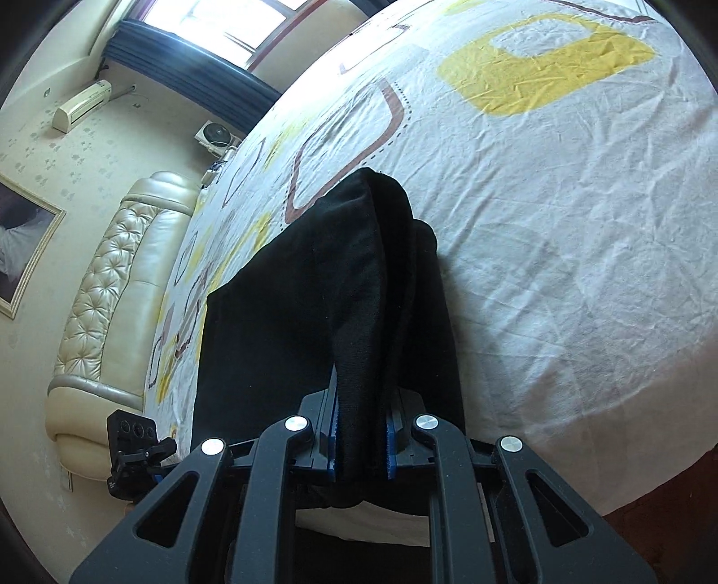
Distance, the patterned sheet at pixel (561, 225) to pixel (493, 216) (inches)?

1.8 inches

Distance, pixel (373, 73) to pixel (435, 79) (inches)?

9.0 inches

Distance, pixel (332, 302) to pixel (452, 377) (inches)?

2.7 inches

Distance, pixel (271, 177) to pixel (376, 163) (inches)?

13.8 inches

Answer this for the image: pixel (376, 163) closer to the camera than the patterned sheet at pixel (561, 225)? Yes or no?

No

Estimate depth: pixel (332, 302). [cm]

11.8 centimeters

